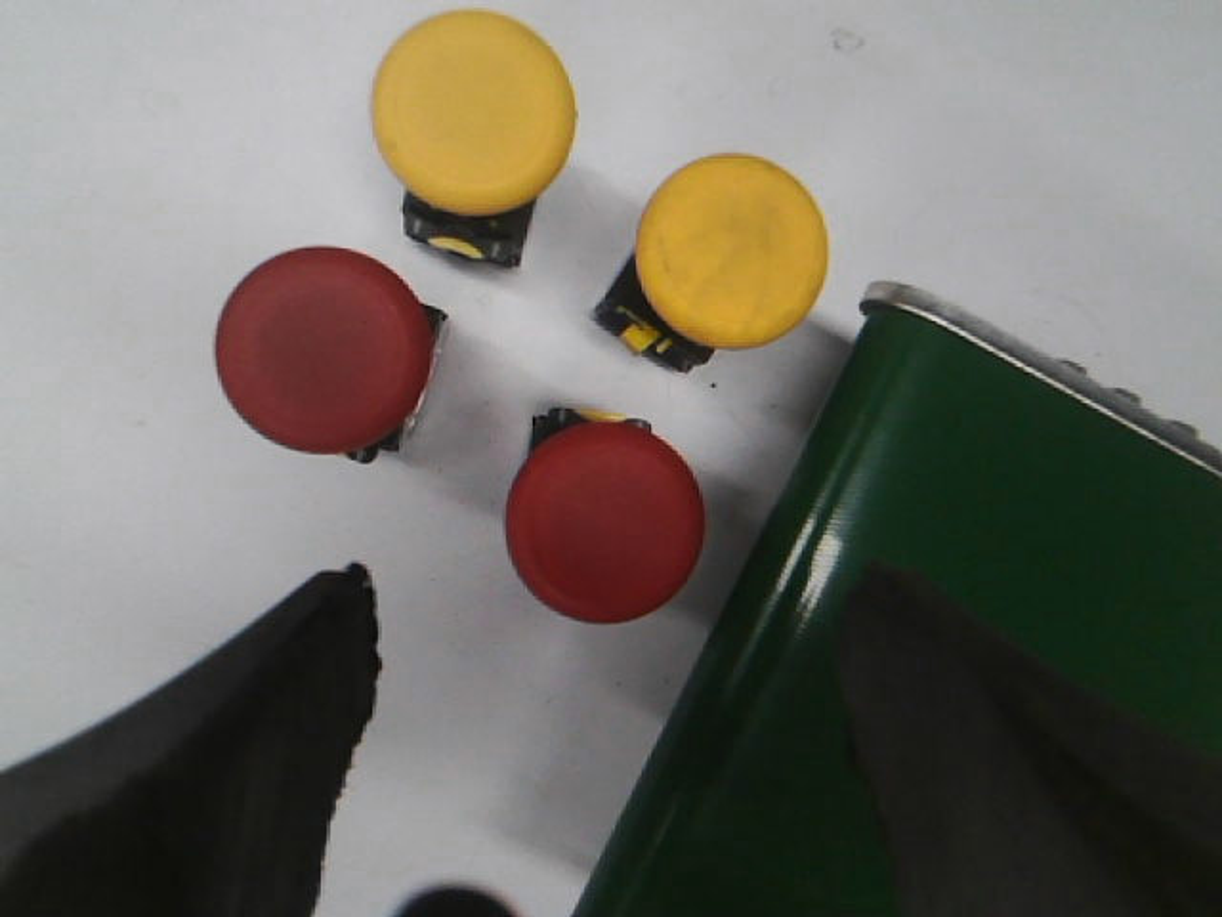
> I'm curious how wide the red button at pixel x=325, y=339 is. Report lengths in millimetres.
38 millimetres
> For this image, determine the depth of the red button at pixel x=325, y=339. Report lengths in millimetres.
172 millimetres
> Please tell me the depth of the yellow button at pixel x=472, y=94 as seen from the camera. Report lengths in millimetres.
176 millimetres
